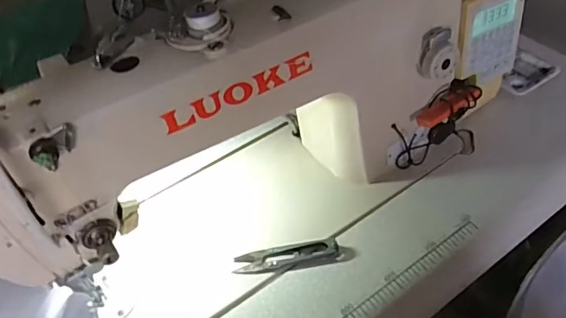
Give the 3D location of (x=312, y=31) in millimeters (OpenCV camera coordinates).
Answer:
(25, -103, 405)

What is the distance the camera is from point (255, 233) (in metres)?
0.56

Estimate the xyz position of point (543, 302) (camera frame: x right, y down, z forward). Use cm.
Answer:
(33.7, 18.5, 63.2)

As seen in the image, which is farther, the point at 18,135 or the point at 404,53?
the point at 404,53

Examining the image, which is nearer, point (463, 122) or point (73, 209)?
point (73, 209)

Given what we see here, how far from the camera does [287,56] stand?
1.324 feet

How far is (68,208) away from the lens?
383mm

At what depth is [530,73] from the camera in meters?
0.65

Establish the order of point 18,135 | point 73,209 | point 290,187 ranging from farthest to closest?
point 290,187
point 73,209
point 18,135

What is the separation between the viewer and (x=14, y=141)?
34.5cm

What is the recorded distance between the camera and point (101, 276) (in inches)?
20.90

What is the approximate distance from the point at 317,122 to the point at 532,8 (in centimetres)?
60.5

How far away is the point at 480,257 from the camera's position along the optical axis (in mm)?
484

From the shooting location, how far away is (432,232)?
0.49 metres

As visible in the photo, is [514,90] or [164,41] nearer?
[164,41]

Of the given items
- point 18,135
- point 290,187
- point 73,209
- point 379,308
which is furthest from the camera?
point 290,187

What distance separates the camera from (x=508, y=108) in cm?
59.5

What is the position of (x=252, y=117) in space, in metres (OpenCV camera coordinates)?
(-0.024, -0.034, 0.411)

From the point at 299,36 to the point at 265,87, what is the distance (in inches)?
1.92

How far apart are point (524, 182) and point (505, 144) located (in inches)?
2.25

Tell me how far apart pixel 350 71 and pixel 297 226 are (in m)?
0.19

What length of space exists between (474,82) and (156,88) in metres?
0.35
